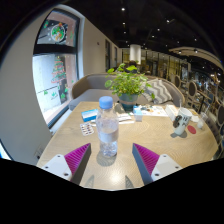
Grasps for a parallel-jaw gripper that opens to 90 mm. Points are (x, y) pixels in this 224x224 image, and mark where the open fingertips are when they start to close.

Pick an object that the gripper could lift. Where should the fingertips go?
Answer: [[91, 113], [122, 108]]

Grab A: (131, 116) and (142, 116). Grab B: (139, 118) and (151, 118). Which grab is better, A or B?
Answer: A

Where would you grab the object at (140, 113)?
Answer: [[130, 115], [143, 115]]

